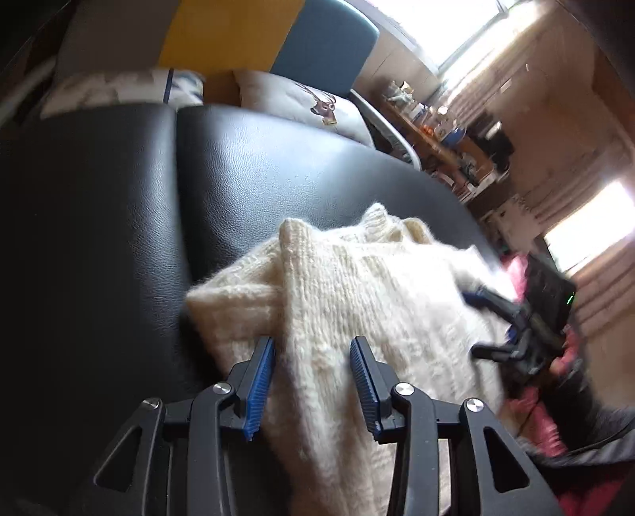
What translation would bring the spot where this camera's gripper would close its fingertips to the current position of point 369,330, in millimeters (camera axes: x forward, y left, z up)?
(4, -33, 6)

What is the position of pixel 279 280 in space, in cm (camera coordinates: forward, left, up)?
(13.1, 1.7, 0.0)

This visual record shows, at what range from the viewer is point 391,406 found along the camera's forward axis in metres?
0.075

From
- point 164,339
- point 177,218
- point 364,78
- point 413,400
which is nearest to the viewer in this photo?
point 413,400

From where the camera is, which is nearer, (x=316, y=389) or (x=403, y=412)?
(x=403, y=412)

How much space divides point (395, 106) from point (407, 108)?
3.77 inches

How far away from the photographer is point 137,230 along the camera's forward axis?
159mm

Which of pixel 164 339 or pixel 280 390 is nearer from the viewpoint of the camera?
pixel 280 390

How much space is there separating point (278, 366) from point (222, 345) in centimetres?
2.9

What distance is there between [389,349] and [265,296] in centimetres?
7.8

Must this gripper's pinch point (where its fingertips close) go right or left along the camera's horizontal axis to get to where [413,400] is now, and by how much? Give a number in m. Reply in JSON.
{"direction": "right", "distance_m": 0.034}

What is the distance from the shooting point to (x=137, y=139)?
19.4cm

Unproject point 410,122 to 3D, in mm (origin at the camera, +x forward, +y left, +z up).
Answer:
(1185, -592, 948)

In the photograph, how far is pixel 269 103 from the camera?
2.013 feet

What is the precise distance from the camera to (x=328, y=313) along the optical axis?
127 mm

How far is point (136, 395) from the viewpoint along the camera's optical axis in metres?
0.109

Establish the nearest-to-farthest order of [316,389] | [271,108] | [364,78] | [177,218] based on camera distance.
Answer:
[316,389] < [177,218] < [271,108] < [364,78]

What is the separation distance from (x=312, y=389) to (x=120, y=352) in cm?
12.2

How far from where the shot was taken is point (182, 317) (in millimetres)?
153

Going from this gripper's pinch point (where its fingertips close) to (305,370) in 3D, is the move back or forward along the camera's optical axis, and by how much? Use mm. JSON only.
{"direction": "back", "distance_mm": 25}

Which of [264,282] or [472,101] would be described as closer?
[264,282]

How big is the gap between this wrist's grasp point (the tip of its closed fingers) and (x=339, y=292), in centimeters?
3.3

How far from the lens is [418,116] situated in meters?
1.415

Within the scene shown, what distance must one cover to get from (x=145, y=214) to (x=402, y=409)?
0.221 metres

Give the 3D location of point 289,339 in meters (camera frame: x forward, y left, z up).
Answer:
(0.111, 0.010, -0.028)

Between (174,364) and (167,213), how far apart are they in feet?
0.419

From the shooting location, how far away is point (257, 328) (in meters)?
0.119
